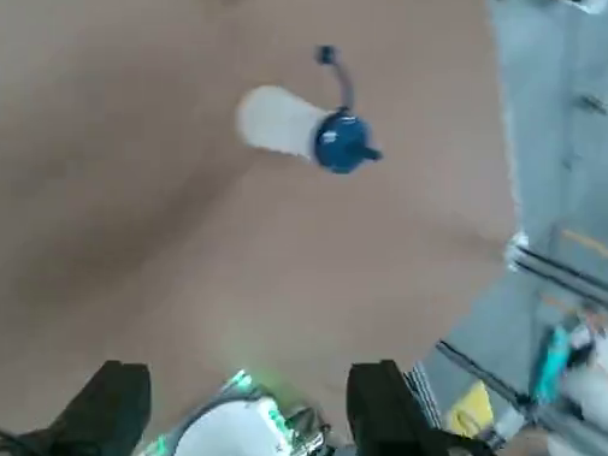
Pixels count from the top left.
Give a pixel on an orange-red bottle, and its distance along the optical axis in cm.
This image doesn't seem to have an orange-red bottle in it.

Point to a bottle, then give the depth in cm.
x=281, y=122, 45 centimetres

Compute the depth of the point at x=582, y=347 in camera coordinates. (in cm) Round it. Use a full sentence.
In this image, the depth of the point at x=582, y=347 is roughly 312 centimetres.

